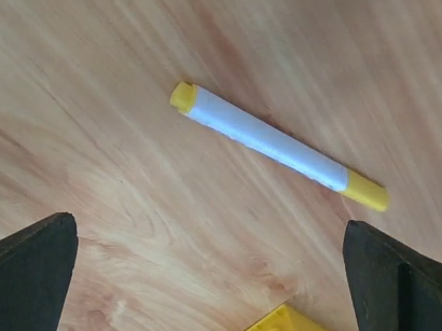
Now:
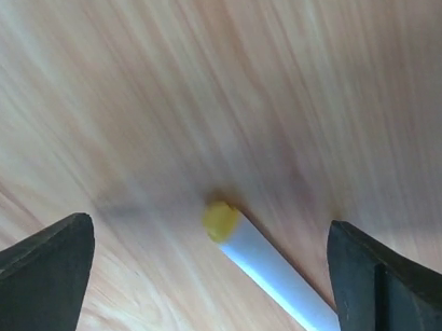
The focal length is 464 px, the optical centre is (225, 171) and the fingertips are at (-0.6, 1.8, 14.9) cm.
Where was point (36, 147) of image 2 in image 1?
[10, 71]
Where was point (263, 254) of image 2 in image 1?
[223, 107]
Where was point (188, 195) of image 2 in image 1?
[140, 80]
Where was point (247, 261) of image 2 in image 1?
[214, 116]
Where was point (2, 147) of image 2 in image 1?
out of view
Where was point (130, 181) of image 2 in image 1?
[92, 80]
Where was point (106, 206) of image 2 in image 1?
[75, 111]
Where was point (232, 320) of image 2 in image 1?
[211, 206]
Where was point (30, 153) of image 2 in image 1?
[6, 79]
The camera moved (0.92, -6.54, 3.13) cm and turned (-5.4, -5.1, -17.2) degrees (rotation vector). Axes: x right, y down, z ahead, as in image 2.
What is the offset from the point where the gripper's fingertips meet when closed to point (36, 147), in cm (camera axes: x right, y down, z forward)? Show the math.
In image 1: (10, 71)
Lens distortion: small
Without the rotation = (10, 71) rotated by (5.4, 5.1, 17.2) degrees = (97, -25)
Shift in y = -25 - 147 = -172 px
Pixels from centre = -25 - 171 = -196 px
Depth = (focal length * move down - pixels from centre * move ahead) / shift = (464 * (-6.54) - (-196) * 3.13) / (-172) = (-3034.56 - (-613.48)) / (-172) = -2421.08 / (-172) = 14.1 cm
Right of the camera = (x - centre x) * depth / focal length = (36 - 225) * 14.1 / 464 = -5.7 cm
Down from the camera = (y - centre y) * depth / focal length = (147 - 171) * 14.1 / 464 = -0.7 cm
Offset = (right, down, depth) - fingertips = (-5.7, -0.7, 14.1) - (-0.6, 1.8, 14.9) = (-5.1, -2.5, -0.8) cm
Between the fingers? no
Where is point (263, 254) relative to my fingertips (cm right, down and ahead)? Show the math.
In image 1: (223, 107)
Lens distortion: small
Without the rotation = (223, 107) rotated by (5.4, 5.1, 17.2) degrees = (290, 70)
Shift in y = 70 - 254 = -184 px
Pixels from centre = 70 - 171 = -101 px
Depth = (focal length * move down - pixels from centre * move ahead) / shift = (464 * (-6.54) - (-101) * 3.13) / (-184) = (-3034.56 - (-316.13)) / (-184) = -2718.43 / (-184) = 14.8 cm
Right of the camera = (x - centre x) * depth / focal length = (263 - 225) * 14.8 / 464 = 1.2 cm
Down from the camera = (y - centre y) * depth / focal length = (254 - 171) * 14.8 / 464 = 2.6 cm
Offset = (right, down, depth) - fingertips = (1.2, 2.6, 14.8) - (-0.6, 1.8, 14.9) = (1.8, 0.8, -0.1) cm
Between the fingers? yes
